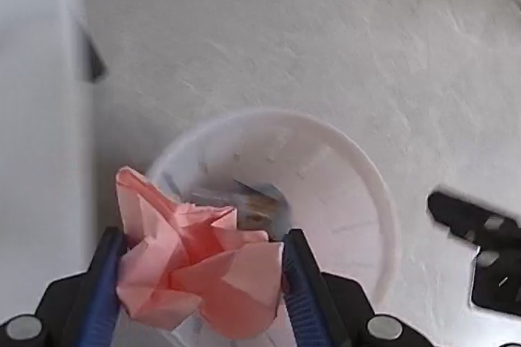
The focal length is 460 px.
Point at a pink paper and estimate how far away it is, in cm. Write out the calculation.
Position in the image: (191, 260)
Opposite edges: (132, 246), (280, 266)
Span in the image = √((280 - 132)² + (266 - 246)²) = 149 px
Physical span ≈ 3.8 cm
Depth = focal length × physical span / span in the image = 460 × 3.8 / 149 = 11.7 cm
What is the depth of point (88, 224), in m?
0.19
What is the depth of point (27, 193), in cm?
18.9
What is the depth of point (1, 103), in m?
0.20
